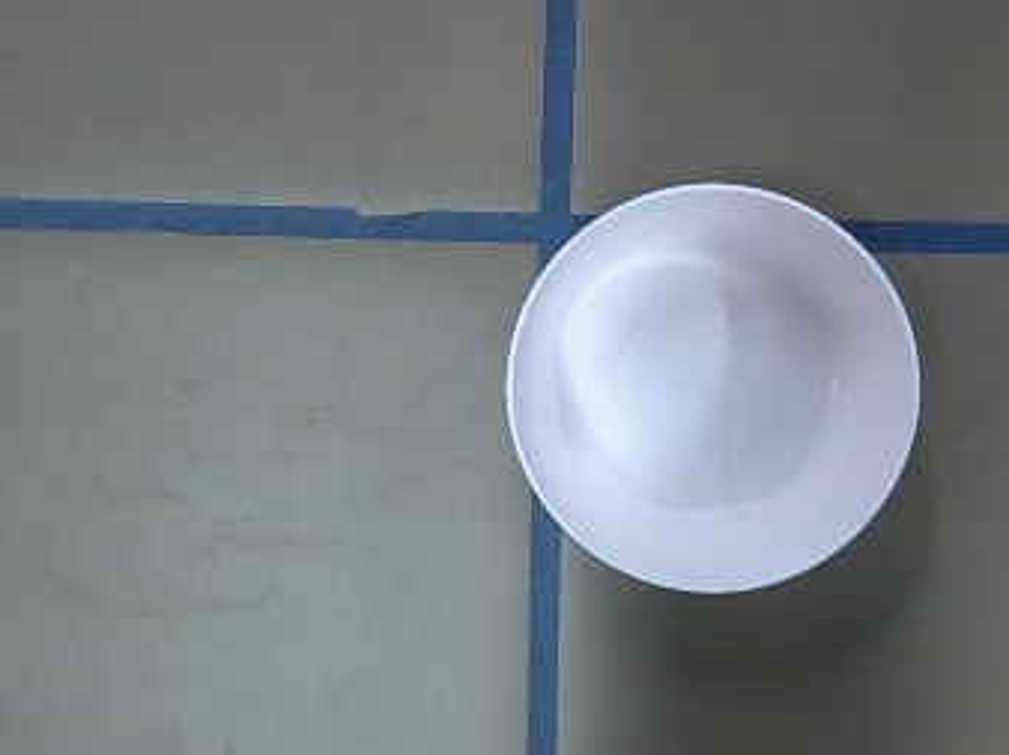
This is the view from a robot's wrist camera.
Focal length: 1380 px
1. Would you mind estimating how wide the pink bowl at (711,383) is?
0.127 metres
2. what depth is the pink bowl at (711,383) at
0.446 metres
